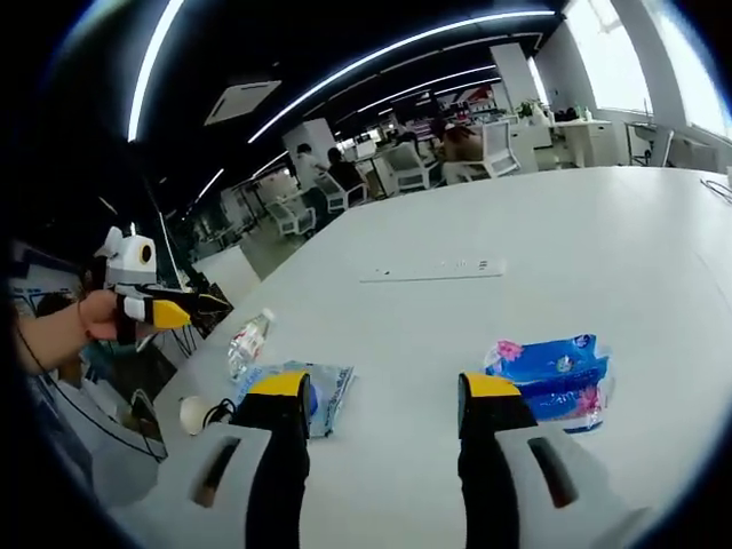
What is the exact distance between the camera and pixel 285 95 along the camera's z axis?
11.432 ft

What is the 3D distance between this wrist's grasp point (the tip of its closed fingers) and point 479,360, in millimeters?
174

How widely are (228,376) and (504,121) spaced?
2.639 m

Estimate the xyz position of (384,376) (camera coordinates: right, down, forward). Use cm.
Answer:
(0.9, 14.0, 28.7)

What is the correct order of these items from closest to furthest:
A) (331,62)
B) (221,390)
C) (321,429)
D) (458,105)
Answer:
(321,429) → (221,390) → (331,62) → (458,105)

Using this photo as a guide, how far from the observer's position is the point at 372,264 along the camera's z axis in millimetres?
570

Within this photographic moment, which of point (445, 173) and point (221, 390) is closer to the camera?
point (221, 390)

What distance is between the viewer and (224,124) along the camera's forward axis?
3232 mm

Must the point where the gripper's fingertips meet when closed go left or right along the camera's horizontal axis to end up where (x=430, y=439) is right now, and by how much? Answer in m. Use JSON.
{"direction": "right", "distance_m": 0.042}

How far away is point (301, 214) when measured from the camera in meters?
3.219

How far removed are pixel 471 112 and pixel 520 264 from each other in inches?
221.41

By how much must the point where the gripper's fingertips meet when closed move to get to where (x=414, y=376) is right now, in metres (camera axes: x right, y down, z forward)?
(0.034, 0.077, 0.143)

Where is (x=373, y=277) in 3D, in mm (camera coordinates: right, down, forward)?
(-9, 21, 518)

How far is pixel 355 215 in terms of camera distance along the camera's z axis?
1.050 metres

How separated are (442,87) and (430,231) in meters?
5.499

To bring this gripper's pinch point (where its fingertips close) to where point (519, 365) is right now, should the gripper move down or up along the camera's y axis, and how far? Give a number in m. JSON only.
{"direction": "down", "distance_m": 0.048}

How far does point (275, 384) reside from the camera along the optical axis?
0.276 feet

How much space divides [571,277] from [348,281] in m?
0.445

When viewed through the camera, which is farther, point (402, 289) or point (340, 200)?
point (340, 200)

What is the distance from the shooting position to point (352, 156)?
3587 millimetres

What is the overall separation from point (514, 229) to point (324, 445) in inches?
20.36

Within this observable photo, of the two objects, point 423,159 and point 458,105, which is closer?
point 423,159

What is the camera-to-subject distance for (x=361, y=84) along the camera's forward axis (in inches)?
172.72

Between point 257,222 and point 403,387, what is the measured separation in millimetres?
5649

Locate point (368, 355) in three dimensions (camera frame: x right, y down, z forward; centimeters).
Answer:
(-1.2, 12.5, 33.0)

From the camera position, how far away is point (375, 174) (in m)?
3.654

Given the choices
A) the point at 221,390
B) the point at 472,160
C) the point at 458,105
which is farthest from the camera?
the point at 458,105
